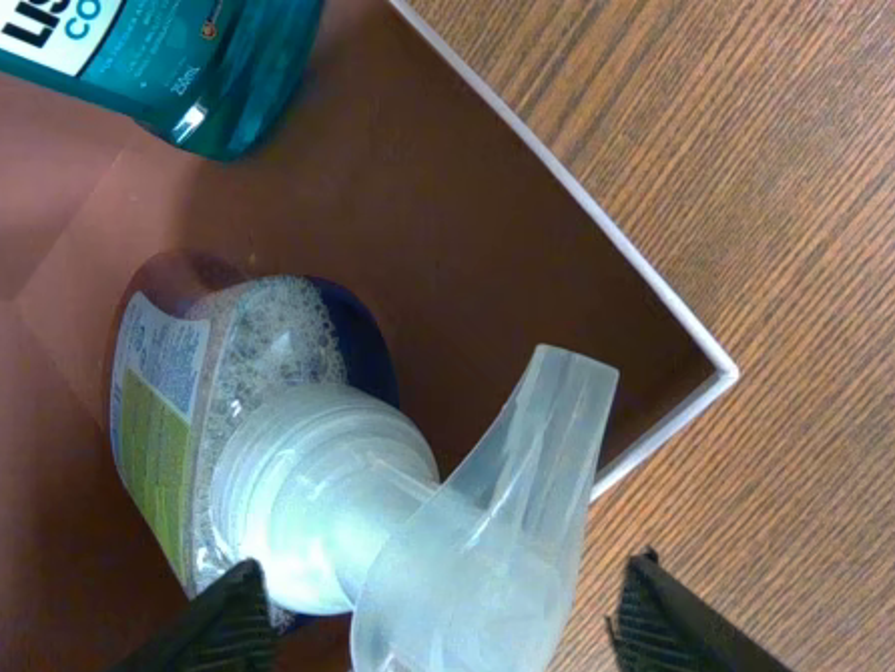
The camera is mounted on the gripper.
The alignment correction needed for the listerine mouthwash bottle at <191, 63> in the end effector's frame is 0.069 metres to the left and 0.068 metres up.
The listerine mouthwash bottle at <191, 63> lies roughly 0.155 metres from the fingertips.
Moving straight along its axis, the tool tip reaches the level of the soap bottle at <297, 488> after 0.018 metres.
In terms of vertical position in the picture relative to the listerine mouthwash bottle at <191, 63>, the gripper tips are further down.
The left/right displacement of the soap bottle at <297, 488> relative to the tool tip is 0.025 metres to the left.
